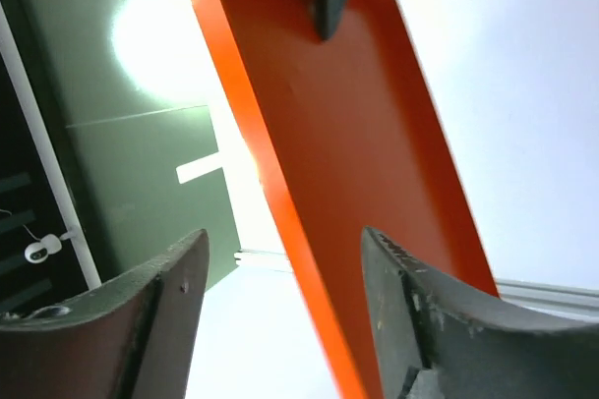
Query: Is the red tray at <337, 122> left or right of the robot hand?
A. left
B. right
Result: B.
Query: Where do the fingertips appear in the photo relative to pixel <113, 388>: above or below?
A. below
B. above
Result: B.
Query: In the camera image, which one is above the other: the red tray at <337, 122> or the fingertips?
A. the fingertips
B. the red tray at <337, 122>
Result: B.
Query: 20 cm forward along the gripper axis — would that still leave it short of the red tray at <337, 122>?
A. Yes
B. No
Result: B.
